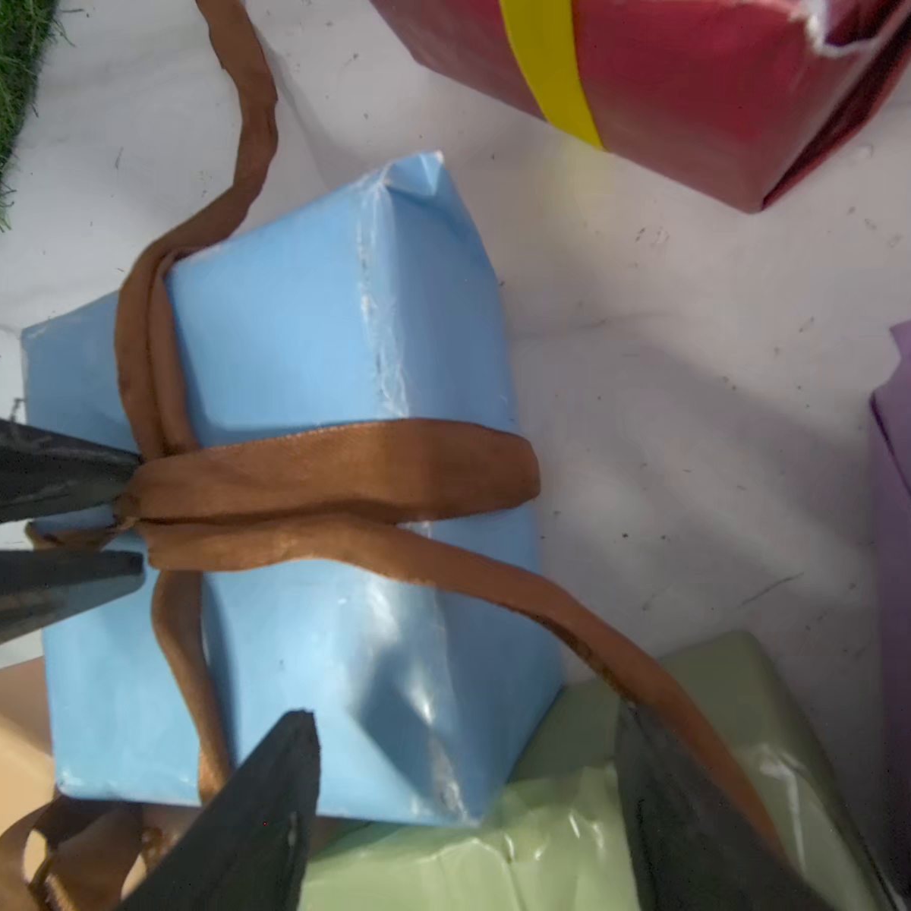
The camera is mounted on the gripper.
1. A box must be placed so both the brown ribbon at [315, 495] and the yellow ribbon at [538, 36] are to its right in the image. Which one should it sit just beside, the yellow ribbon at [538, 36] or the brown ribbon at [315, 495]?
the brown ribbon
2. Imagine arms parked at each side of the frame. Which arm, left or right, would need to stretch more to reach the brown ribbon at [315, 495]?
right
